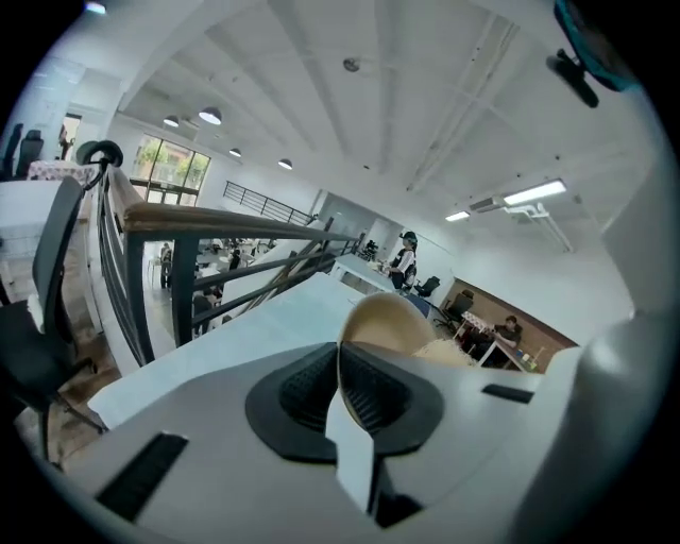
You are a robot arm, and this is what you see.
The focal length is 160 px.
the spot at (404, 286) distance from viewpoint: 2.34m
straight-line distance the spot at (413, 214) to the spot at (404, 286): 3.91m
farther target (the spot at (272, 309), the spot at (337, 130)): the spot at (337, 130)
